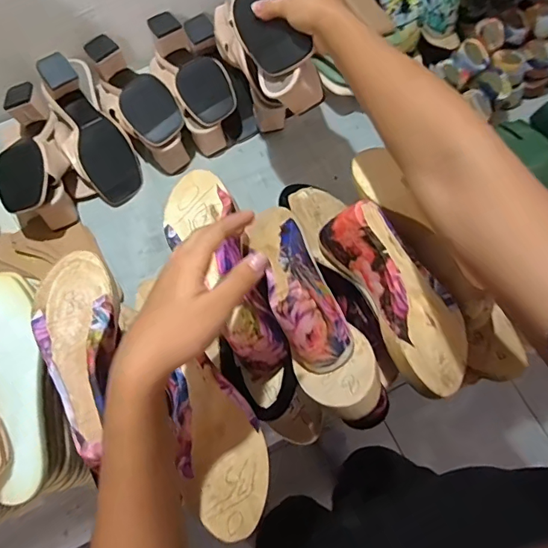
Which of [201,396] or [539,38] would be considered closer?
[201,396]

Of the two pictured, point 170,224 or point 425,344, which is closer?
point 425,344

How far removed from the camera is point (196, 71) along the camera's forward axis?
2.653 feet

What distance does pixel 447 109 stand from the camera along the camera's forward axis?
33.3 centimetres

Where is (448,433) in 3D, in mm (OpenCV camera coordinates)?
(497, 456, 1286)

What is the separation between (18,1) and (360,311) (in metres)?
0.670

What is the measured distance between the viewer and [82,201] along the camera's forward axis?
751mm

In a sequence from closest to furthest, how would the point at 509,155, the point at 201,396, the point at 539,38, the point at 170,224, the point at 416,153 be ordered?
the point at 509,155
the point at 416,153
the point at 201,396
the point at 170,224
the point at 539,38

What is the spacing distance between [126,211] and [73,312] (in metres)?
0.333

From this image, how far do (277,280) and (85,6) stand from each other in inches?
23.44

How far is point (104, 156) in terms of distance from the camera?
2.381 feet

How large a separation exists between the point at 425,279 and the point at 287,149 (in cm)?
41.2

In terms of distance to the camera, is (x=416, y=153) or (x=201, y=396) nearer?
(x=416, y=153)

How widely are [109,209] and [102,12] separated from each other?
1.053ft

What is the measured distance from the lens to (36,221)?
729 mm

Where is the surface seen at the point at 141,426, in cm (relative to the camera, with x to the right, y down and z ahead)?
(-8.3, 9.5, 28.3)

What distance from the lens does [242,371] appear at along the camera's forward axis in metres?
0.510

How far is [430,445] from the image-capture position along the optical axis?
1.306m

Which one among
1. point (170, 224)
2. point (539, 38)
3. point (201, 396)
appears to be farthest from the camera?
point (539, 38)

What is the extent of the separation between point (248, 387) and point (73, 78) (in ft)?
1.854

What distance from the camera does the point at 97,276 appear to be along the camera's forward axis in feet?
1.516

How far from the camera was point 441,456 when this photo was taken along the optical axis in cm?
128.9

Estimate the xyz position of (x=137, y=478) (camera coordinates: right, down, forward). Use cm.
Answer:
(-8.9, 13.3, 29.5)
